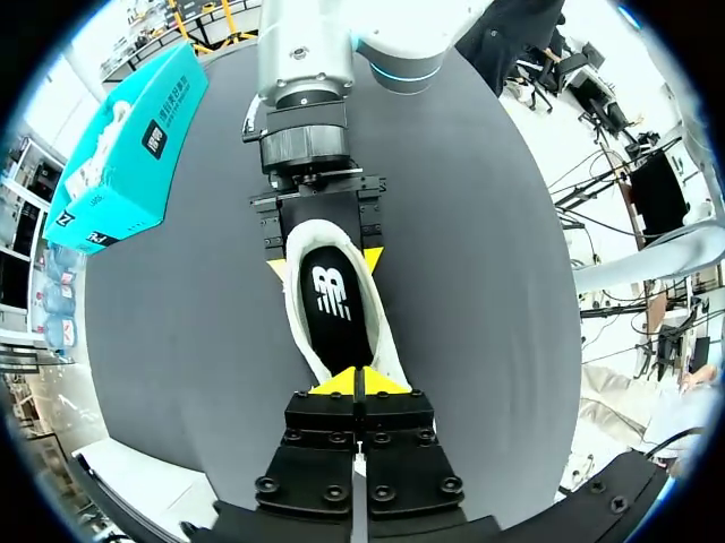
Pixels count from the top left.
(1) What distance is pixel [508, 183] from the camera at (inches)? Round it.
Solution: The camera is 13in from pixel [508, 183].
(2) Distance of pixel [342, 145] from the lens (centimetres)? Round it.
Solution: 15cm from the camera.
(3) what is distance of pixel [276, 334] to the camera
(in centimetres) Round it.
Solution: Somewhere near 27cm.
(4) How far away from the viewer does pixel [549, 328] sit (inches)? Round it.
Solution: 11in from the camera.
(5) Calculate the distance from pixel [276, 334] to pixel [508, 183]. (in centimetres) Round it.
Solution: It's about 42cm.
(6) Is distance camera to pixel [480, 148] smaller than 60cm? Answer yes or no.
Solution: yes
